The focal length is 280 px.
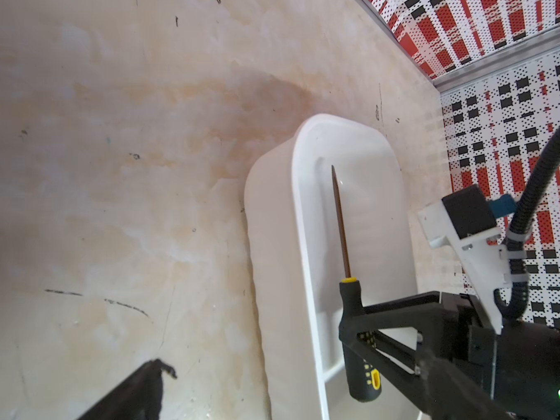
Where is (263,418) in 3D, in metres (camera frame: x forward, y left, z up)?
(0.199, 0.012, -0.143)

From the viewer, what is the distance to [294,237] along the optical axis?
0.532 ft

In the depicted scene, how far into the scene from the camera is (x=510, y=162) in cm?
63.0

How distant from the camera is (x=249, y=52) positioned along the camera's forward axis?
0.25 meters

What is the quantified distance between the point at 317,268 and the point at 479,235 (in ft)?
0.44

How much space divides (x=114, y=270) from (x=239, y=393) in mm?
113

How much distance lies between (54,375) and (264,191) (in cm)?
13.6

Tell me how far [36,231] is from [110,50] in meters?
0.10

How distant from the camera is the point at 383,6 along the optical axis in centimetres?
48.7

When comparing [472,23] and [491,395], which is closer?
[491,395]

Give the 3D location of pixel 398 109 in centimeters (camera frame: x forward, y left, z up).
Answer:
(48.7, -21.1, 16.6)

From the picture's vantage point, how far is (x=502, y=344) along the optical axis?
16.2cm

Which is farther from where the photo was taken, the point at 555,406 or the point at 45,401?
the point at 555,406

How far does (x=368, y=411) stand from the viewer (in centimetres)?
23.4

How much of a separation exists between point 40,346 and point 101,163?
87 millimetres

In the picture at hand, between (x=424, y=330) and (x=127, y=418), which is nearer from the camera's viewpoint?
(x=127, y=418)

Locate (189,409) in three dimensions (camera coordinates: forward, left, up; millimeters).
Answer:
(165, 54, -112)

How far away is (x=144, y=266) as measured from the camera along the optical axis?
16.1 cm

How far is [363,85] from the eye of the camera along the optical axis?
0.40 metres

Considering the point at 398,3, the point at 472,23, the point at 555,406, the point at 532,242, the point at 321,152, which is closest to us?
the point at 555,406

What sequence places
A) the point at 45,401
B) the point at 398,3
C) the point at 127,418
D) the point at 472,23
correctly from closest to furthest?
1. the point at 127,418
2. the point at 45,401
3. the point at 398,3
4. the point at 472,23

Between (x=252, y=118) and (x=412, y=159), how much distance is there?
0.37 m

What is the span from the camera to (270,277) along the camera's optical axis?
18.7 centimetres
